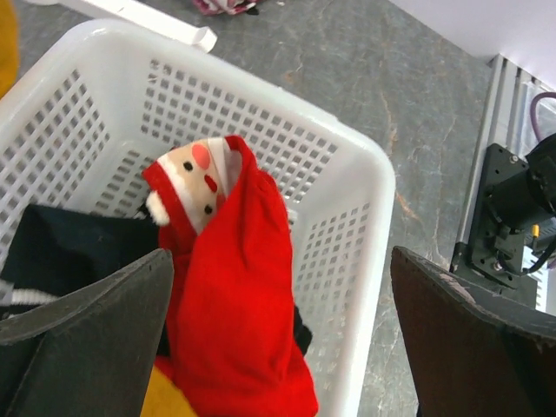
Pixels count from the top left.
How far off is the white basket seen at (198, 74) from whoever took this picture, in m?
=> 0.289 metres.
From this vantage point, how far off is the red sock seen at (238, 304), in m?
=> 0.231 metres.
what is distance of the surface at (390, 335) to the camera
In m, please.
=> 0.362 metres.
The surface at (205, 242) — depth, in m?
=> 0.244 metres.
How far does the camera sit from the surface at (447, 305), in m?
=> 0.096 metres.
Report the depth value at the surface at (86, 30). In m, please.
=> 0.263 metres.
